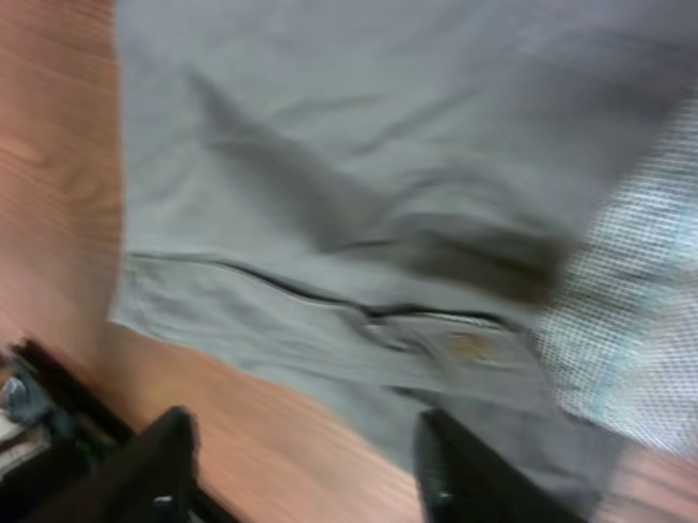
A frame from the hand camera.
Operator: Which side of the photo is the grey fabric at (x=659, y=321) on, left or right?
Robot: right
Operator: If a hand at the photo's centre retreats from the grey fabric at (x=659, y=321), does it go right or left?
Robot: left
